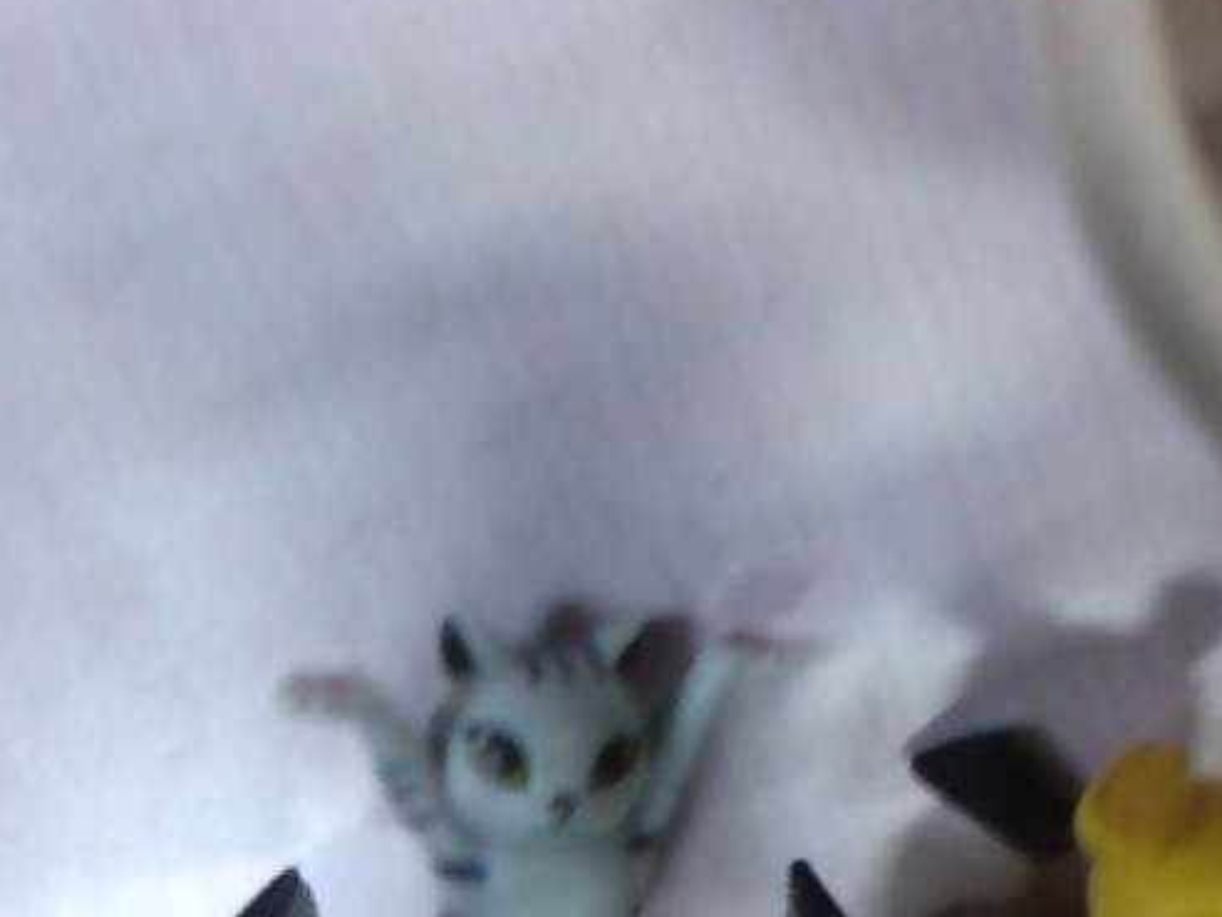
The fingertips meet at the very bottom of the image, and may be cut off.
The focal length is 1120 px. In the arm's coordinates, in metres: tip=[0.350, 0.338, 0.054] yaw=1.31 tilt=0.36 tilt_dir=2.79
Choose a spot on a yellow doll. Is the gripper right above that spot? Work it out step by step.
Yellow doll: pixel (1208, 890)
Spot straight below the gripper: (558, 876)
Error right in the image ≈ 0.052 m
Error up in the image ≈ 0.002 m
Image right, in the arm's axes = (cos(yaw), sin(yaw)) = (cos(1.31), sin(1.31)) = (0.258, 0.966)
Image up, in the arm's axes = (-sin(yaw), cos(yaw)) = (-0.966, 0.258)
Move = error right × image right + error up × image up = 0.052 × (0.258, 0.966) + 0.002 × (-0.966, 0.258) = (0.011, 0.051) m
Goal = tip + move = (0.350, 0.338) + (0.011, 0.051) = (0.361, 0.389) m
Distance to move = √(0.011² + 0.051²) = 0.052 m
Lined up (within 0.02 m)? 0.052 ≥ 0.02, so no
